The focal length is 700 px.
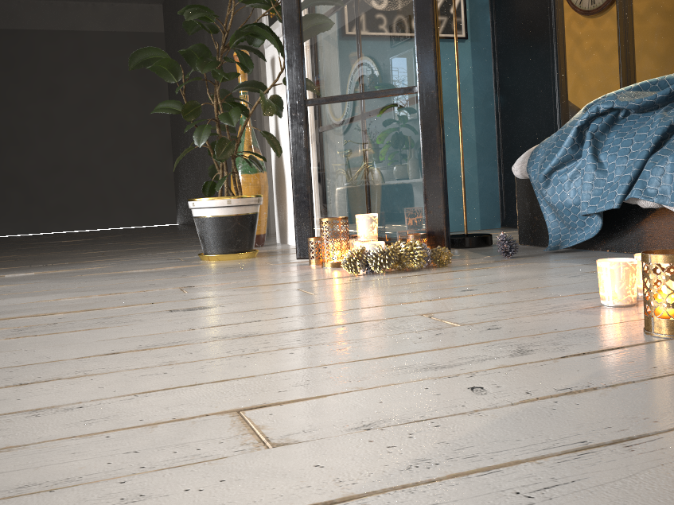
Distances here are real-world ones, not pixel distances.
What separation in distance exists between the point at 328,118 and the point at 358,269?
801mm

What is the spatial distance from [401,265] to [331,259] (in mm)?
422

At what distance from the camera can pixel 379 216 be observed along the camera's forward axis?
2805 mm

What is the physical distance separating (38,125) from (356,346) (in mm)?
8737

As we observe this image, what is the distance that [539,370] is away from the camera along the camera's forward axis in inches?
41.0

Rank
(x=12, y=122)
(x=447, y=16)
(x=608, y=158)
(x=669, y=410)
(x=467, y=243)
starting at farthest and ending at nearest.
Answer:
1. (x=12, y=122)
2. (x=447, y=16)
3. (x=467, y=243)
4. (x=608, y=158)
5. (x=669, y=410)

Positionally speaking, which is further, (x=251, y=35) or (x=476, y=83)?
(x=476, y=83)

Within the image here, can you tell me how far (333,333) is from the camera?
1.40 metres

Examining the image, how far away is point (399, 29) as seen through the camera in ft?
8.85

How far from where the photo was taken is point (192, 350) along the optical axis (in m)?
1.31

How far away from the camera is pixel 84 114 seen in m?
9.08

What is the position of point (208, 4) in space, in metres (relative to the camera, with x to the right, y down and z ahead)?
(-1.24, -2.40, 6.67)

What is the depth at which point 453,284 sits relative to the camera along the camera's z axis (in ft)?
6.60

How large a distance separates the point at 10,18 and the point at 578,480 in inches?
381

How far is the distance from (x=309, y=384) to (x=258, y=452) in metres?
0.27

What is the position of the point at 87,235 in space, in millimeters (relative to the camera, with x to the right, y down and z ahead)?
(-2634, -176, 7370)

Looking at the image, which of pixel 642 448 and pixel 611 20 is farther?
pixel 611 20

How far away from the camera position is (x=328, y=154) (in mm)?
2865

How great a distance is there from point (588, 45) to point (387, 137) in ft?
5.78

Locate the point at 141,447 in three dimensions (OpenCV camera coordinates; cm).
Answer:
(-22, 22, 81)

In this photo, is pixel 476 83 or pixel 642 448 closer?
pixel 642 448

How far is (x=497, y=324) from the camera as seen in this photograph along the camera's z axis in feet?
4.58

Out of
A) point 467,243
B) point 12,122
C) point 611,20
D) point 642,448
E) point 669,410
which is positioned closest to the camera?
point 642,448
